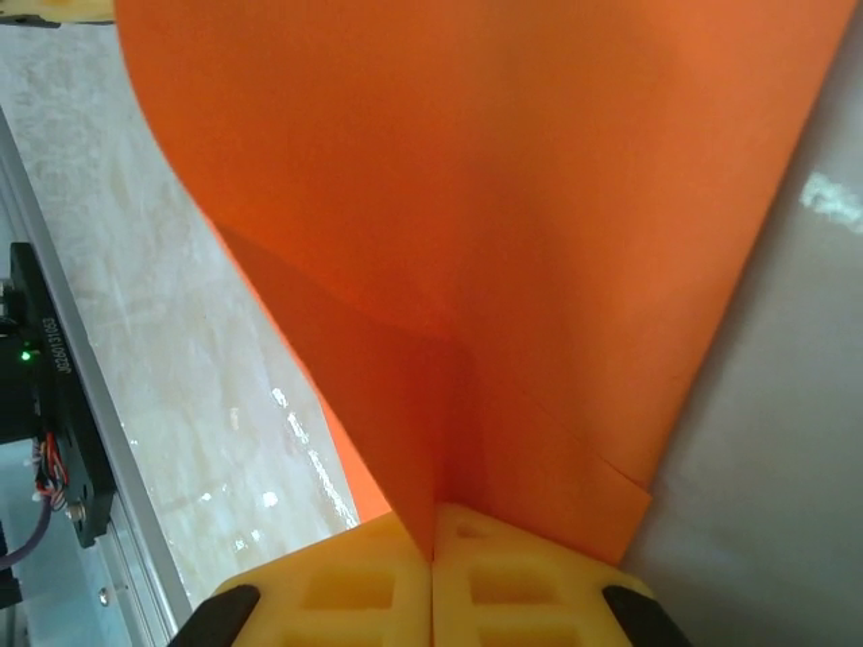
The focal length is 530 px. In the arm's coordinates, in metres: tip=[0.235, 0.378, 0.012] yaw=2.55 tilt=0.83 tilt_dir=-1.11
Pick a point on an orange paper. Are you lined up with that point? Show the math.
Orange paper: pixel (490, 209)
Going straight down, the gripper lands at: (448, 523)
Error right in the image ≈ 0.016 m
Error up in the image ≈ 0.054 m
Image right, in the arm's axes = (cos(yaw), sin(yaw)) = (cos(2.55), sin(2.55)) = (-0.830, 0.558)
Image up, in the arm's axes = (-sin(yaw), cos(yaw)) = (-0.558, -0.830)
Move = error right × image right + error up × image up = 0.016 × (-0.830, 0.558) + 0.054 × (-0.558, -0.830) = (-0.043, -0.036) m
Goal = tip + move = (0.235, 0.378) + (-0.043, -0.036) = (0.192, 0.342) m
Length of the move = √((-0.043)² + (-0.036)²) = 0.056 m
Lined up (within 0.02 m)? 0.056 ≥ 0.02, so no
